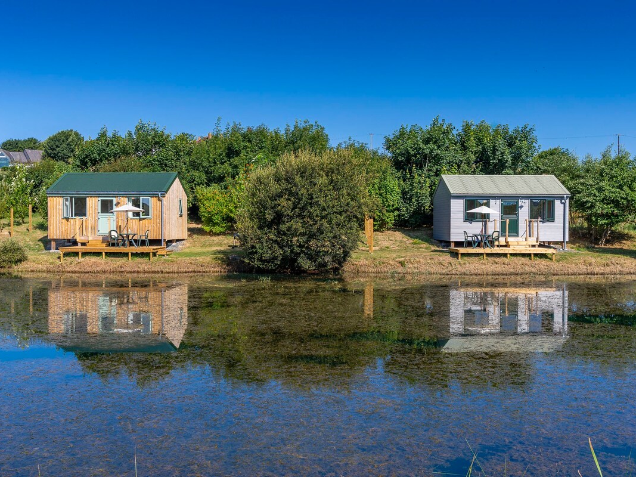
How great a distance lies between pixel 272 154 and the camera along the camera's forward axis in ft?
128

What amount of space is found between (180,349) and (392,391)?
4284 millimetres

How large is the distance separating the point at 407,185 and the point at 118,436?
3027 centimetres

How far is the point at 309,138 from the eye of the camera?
4081 centimetres

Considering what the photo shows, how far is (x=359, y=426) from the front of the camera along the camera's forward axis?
23.2 feet

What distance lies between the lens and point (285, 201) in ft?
75.2

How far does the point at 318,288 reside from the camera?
769 inches

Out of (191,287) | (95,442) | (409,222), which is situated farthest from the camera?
(409,222)

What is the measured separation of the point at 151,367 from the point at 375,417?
4079mm

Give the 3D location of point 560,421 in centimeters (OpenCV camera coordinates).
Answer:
(298, 226, 725)

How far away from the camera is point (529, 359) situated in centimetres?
1023

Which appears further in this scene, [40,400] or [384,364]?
[384,364]

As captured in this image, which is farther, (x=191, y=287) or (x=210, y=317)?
(x=191, y=287)

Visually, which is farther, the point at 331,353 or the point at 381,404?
the point at 331,353

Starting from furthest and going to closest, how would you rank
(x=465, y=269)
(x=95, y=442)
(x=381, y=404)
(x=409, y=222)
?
1. (x=409, y=222)
2. (x=465, y=269)
3. (x=381, y=404)
4. (x=95, y=442)

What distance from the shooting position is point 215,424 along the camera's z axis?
707 cm

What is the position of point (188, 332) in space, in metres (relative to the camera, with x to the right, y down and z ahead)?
(-2.72, 1.96, 12.22)

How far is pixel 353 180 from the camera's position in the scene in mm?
23901

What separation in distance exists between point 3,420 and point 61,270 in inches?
717

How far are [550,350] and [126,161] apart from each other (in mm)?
34140

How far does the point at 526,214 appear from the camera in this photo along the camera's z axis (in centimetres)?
2929

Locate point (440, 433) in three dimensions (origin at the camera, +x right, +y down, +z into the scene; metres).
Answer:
(1.43, 2.27, 6.84)

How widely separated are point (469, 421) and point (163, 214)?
73.2ft
